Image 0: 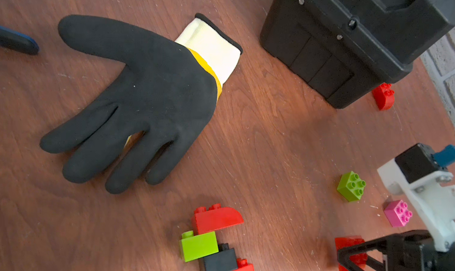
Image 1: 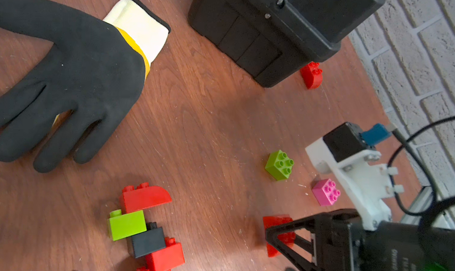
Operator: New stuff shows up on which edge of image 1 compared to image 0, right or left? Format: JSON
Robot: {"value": "right"}
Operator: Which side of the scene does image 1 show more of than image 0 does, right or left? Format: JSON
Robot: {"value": "right"}
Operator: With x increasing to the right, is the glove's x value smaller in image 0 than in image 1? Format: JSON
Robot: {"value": "no"}
